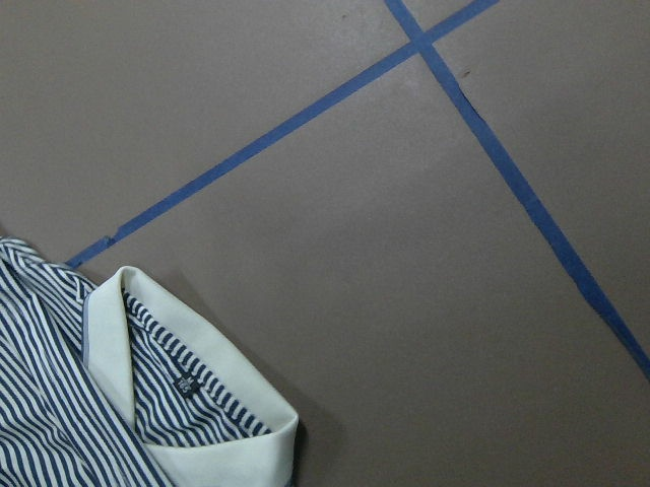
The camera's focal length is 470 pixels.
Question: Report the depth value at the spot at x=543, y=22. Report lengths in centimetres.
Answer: ~29.4 centimetres

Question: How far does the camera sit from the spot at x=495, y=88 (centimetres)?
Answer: ~29.5 centimetres

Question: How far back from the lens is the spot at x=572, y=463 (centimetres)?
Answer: ~24.5 centimetres

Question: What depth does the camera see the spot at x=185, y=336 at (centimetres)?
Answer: ~31.4 centimetres

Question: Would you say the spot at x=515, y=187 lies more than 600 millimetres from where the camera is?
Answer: No

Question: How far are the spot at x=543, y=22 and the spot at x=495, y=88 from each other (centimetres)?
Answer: ~5.2 centimetres

